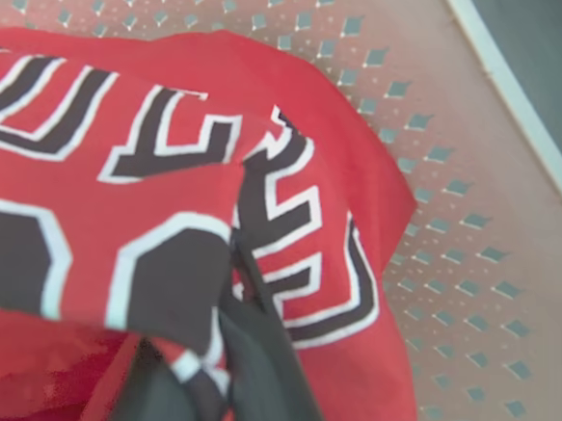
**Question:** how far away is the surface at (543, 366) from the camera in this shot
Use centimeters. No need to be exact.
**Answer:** 15 cm

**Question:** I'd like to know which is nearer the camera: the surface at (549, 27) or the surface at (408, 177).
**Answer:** The surface at (408, 177)

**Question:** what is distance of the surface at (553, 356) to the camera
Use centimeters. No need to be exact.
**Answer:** 15 cm

